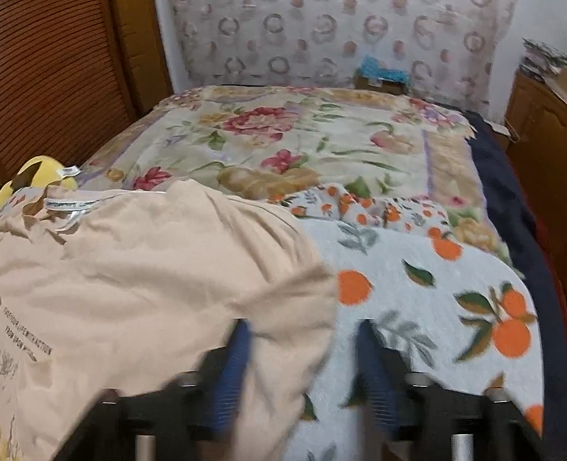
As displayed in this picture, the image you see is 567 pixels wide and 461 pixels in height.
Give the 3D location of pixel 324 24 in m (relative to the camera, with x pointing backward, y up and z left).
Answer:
(-1.321, 1.225, -0.211)

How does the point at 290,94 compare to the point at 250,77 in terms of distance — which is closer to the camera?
the point at 290,94

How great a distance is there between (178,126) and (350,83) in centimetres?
116.6

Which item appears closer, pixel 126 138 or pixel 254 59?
pixel 126 138

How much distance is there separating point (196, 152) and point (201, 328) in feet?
2.175

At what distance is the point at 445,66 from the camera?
1.260 metres

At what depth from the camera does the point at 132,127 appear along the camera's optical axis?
2.793 ft

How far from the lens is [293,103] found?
0.887 m

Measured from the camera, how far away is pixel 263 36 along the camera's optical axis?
1454mm

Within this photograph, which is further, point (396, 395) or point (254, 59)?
point (254, 59)

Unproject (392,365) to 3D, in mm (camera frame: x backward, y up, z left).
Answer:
(-78, -43, -35)

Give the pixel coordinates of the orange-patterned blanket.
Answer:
[432,310]

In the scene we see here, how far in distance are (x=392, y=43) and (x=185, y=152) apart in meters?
1.377

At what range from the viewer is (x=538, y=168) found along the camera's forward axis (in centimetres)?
102.6

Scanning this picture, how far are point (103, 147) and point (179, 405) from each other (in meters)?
0.949

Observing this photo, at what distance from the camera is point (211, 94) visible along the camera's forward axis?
1038 mm

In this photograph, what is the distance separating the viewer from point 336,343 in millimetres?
118

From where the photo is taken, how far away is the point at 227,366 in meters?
0.085
